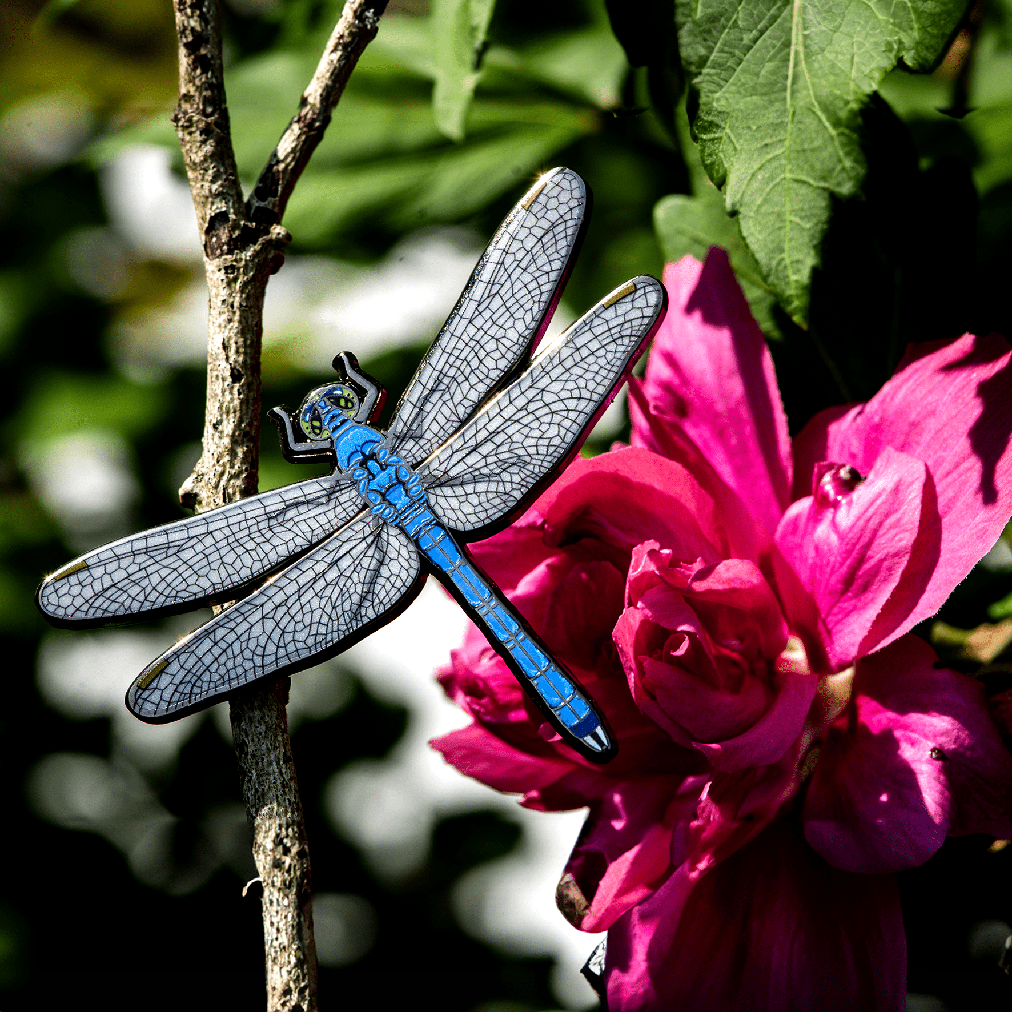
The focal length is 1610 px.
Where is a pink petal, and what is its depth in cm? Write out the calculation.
Position in the image: (723, 385)
Opposite edges: (680, 261), (771, 534)
Size in pixels = sqrt((771 - 680)^2 + (534 - 261)^2) = 288 px
True size ≈ 3.0 cm
Depth = focal length * true size / size in pixels = 1610 * 3.0 / 288 = 16.8 cm
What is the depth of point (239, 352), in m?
0.150
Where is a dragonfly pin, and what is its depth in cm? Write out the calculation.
Position in the image: (390, 493)
Opposite edges: (128, 705), (654, 280)
Size in pixels = sqrt((654 - 128)^2 + (705 - 280)^2) = 676 px
True size ≈ 6.6 cm
Depth = focal length * true size / size in pixels = 1610 * 6.6 / 676 = 15.7 cm
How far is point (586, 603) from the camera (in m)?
0.154
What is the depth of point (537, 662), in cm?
15.1
